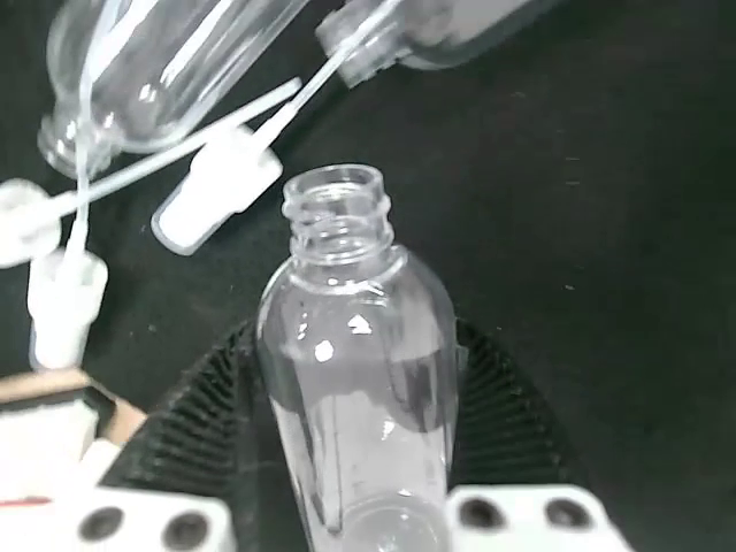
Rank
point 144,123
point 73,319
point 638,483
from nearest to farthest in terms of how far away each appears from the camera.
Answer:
point 144,123, point 73,319, point 638,483

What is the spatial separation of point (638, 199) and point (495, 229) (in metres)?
0.053

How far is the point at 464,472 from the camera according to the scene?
87 mm

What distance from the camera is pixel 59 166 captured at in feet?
0.511

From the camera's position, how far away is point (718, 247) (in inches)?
7.87

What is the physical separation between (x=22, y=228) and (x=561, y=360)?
204 millimetres

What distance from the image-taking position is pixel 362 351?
11.1cm

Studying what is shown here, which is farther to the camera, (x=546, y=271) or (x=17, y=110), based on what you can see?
(x=546, y=271)

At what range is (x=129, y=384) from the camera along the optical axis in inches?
8.12

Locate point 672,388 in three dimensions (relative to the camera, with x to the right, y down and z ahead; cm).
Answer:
(13.1, 4.9, 22.2)

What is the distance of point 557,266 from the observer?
0.650ft

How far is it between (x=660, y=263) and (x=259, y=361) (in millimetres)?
162

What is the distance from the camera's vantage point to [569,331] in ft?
0.686

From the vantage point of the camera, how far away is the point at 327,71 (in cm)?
16.7

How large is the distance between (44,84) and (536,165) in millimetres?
163

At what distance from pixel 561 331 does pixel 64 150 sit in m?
0.185

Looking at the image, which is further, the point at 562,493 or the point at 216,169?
the point at 216,169

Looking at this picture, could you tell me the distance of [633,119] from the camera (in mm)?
180

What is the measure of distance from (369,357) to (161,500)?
0.048 m

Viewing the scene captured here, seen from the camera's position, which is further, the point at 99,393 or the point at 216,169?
the point at 99,393

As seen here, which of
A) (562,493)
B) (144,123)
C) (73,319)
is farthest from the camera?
(73,319)

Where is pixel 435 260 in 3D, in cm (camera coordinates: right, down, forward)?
(2.8, -0.4, 19.4)

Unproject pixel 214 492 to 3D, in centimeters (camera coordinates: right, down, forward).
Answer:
(-2.4, 3.7, 8.7)
